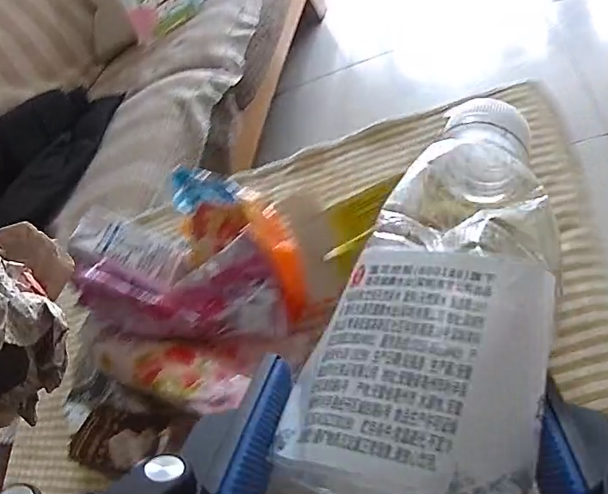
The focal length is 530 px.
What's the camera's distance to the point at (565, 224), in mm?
Approx. 298 mm.
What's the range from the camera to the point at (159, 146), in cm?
Approx. 87 cm.
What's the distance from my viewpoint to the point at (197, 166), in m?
Approx. 0.91 m.
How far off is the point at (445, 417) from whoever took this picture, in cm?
Approx. 9 cm.
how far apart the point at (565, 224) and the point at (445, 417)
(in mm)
Approx. 252 mm.
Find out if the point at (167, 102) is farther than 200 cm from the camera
Nope.
